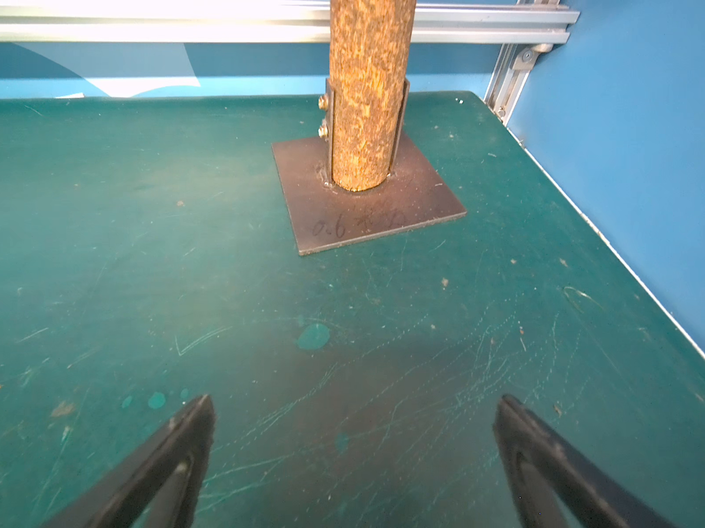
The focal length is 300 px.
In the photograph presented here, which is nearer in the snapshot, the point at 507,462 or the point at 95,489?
the point at 95,489

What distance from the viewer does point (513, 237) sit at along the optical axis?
251mm

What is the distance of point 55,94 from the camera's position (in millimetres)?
347

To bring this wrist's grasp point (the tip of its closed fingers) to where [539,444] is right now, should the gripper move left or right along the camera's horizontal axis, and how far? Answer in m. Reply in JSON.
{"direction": "right", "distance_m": 0.050}

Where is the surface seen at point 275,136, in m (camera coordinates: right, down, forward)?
(-0.086, -0.132, 0.324)

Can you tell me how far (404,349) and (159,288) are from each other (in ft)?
0.544

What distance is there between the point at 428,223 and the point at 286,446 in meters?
0.183

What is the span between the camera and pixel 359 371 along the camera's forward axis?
0.570 ft

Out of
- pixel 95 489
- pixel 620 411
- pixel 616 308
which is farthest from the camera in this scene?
pixel 616 308

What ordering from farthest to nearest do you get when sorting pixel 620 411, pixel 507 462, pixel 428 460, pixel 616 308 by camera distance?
pixel 616 308, pixel 620 411, pixel 428 460, pixel 507 462

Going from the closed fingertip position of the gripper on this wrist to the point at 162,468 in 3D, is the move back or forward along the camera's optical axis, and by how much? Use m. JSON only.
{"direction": "back", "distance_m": 0.020}

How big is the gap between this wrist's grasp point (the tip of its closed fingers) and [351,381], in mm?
74

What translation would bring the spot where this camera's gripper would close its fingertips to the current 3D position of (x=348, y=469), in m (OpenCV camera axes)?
(-0.001, 0.044, 0.048)

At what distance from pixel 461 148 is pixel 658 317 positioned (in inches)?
8.58

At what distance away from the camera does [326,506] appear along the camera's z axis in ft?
0.445

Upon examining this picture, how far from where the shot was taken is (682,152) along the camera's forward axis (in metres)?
0.229

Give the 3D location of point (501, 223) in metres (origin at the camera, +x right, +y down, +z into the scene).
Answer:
(0.129, -0.033, 0.261)

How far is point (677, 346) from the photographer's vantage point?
0.199 m

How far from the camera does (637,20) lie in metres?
0.264

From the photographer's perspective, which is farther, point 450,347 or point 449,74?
point 449,74

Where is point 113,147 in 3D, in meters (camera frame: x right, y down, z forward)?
(-0.242, -0.110, 0.292)

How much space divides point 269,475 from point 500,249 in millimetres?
215

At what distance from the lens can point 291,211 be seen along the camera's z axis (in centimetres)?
24.7

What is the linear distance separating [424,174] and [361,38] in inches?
5.38

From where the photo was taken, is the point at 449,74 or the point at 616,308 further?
the point at 449,74

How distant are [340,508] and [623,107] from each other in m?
0.375

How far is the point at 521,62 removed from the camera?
1.249ft
